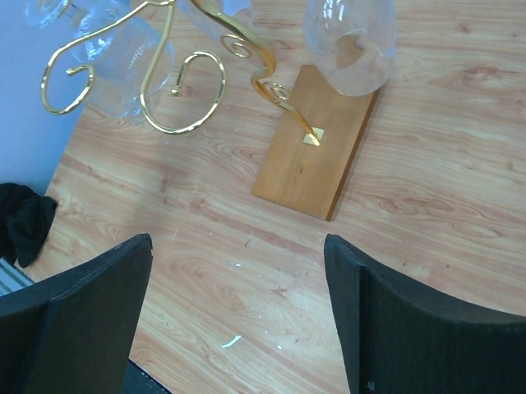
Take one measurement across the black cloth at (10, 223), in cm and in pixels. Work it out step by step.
Physical size ≈ 15.9 cm
Opposite edges: (5, 258), (16, 184)
Size in the image = √((16 - 5)² + (258 - 184)²) = 75 px
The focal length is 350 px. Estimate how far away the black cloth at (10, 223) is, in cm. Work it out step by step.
Distance = focal length × physical size / size in the image = 350 × 15.9 / 75 = 74.2 cm
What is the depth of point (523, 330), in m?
0.04
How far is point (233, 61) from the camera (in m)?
0.62
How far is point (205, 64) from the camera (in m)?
0.65
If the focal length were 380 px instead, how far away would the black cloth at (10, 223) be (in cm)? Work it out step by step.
Distance = focal length × physical size / size in the image = 380 × 15.9 / 75 = 80.6 cm
